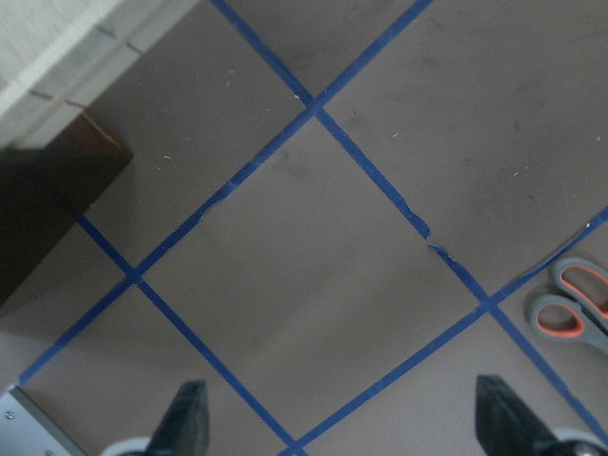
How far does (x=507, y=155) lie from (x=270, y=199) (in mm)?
211

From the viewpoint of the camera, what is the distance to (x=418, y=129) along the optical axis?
38.2 cm

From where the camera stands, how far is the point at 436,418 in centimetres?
42.8

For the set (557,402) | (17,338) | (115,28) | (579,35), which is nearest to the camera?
(115,28)

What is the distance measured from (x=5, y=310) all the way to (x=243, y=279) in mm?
258

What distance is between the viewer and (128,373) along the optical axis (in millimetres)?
456

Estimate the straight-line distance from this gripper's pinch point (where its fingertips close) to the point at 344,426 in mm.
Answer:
314

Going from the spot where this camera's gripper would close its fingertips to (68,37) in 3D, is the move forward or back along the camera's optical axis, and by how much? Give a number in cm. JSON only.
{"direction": "forward", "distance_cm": 7.4}

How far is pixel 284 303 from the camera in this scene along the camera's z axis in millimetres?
424

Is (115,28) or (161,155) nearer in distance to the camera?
(115,28)

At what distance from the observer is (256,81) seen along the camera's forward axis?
0.390m

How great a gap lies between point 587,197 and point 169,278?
1.268 feet

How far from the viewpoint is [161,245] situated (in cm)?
42.7

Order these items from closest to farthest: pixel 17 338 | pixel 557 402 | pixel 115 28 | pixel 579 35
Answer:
pixel 115 28, pixel 579 35, pixel 557 402, pixel 17 338

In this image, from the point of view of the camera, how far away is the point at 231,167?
1.332ft

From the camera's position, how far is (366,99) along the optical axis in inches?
15.07

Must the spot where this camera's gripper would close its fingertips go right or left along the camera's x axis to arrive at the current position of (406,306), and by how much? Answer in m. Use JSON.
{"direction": "right", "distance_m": 0.082}

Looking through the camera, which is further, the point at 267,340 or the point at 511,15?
the point at 267,340

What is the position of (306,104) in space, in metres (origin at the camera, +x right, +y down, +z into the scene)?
(0.001, -0.110, 0.389)

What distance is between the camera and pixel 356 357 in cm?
42.6

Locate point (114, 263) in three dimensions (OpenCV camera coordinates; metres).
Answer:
(-0.188, 0.034, 0.436)

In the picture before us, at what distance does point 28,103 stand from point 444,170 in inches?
12.25

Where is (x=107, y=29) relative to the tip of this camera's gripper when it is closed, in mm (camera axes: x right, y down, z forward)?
(-122, -168, 84)

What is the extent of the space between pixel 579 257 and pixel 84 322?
47.7 centimetres

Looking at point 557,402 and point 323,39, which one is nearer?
point 323,39

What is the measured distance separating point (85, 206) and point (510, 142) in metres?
0.396

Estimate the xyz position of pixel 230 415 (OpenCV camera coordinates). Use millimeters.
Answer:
(-77, 191, 452)
